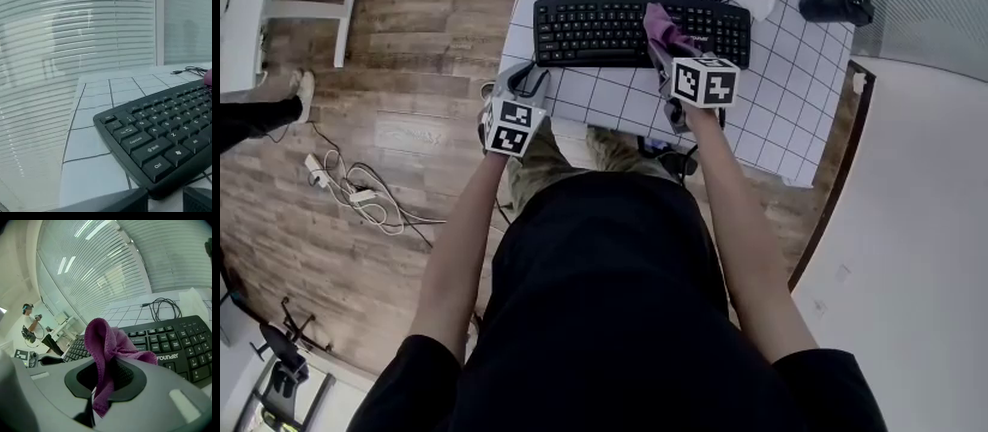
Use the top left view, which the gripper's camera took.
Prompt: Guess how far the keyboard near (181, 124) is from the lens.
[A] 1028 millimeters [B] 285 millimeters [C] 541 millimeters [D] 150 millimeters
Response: [D]

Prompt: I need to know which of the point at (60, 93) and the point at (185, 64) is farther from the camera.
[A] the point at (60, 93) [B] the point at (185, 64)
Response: [A]

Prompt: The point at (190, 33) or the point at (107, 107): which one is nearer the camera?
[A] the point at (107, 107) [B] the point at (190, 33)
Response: [A]

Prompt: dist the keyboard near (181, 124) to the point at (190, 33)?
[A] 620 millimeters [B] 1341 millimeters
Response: [A]

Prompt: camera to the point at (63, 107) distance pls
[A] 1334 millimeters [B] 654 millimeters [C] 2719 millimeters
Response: [B]

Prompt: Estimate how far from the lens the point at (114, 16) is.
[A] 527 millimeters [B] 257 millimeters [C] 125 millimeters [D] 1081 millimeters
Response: [A]

